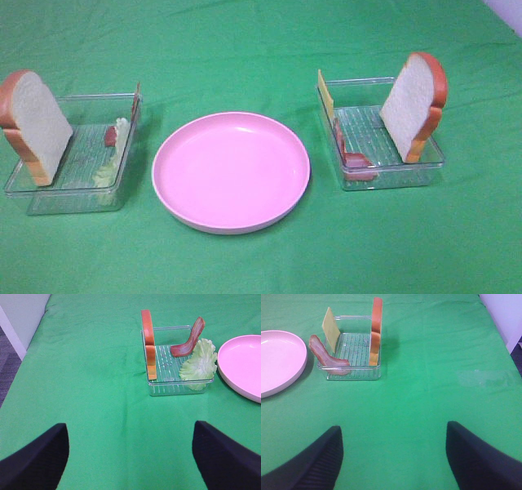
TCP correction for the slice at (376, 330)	left by 2.4cm and up by 2.7cm
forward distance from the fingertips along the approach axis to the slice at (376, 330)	31.9cm
